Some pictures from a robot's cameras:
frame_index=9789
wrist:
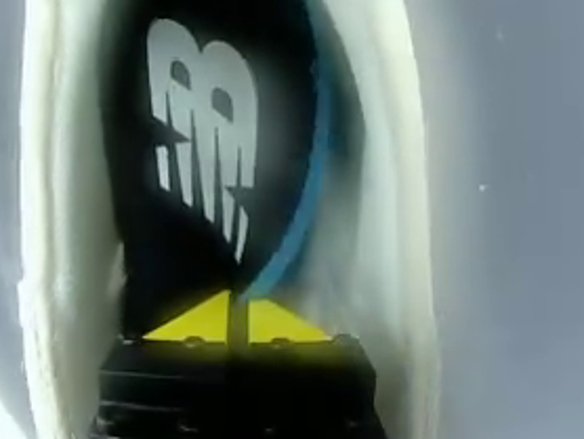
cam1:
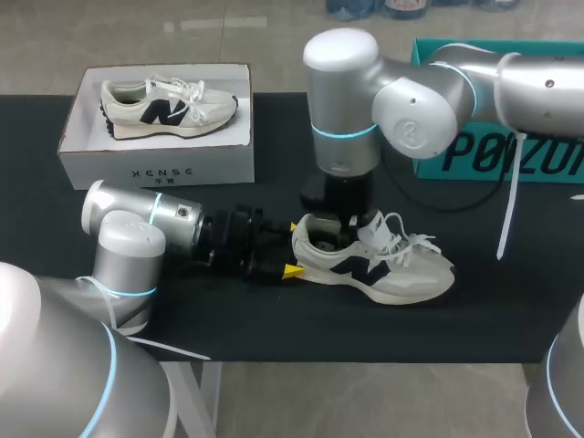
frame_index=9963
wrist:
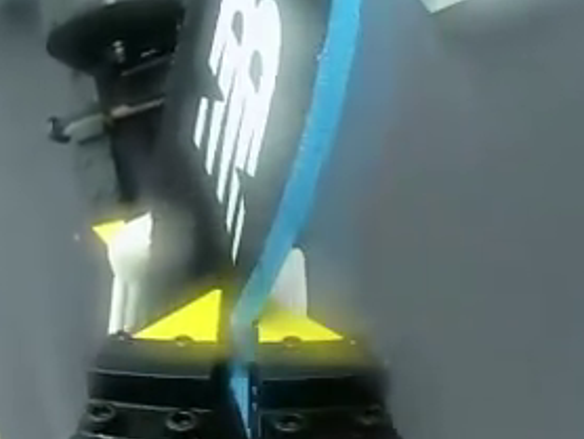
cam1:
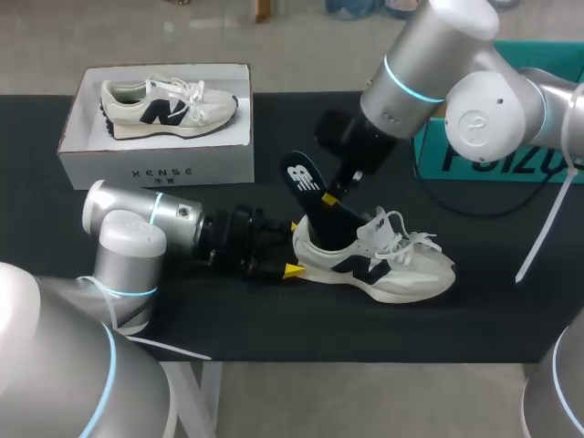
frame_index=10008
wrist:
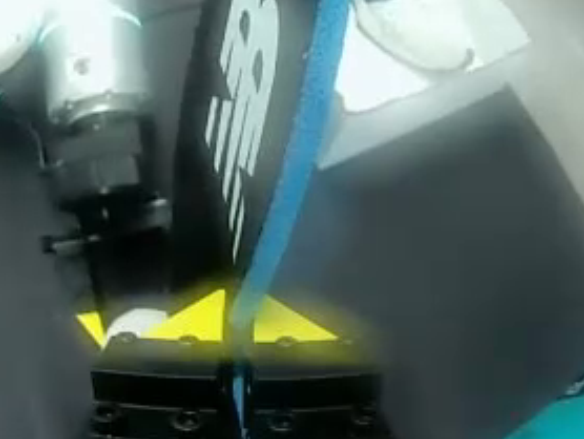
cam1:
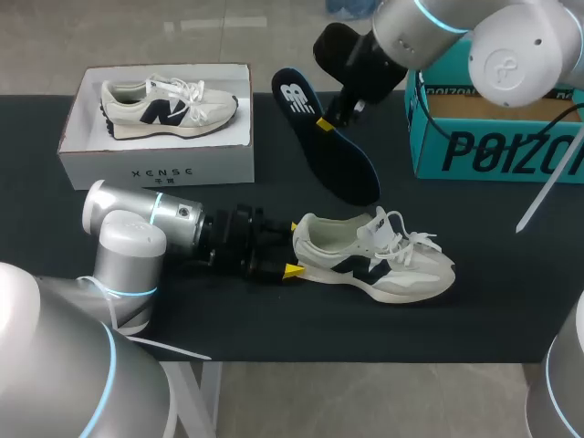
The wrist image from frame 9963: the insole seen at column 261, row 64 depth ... 9 centimetres
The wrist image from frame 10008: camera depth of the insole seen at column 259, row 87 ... 9 centimetres
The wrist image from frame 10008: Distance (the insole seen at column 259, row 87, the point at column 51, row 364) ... 36 centimetres
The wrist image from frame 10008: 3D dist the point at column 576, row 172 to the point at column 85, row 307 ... 185 centimetres
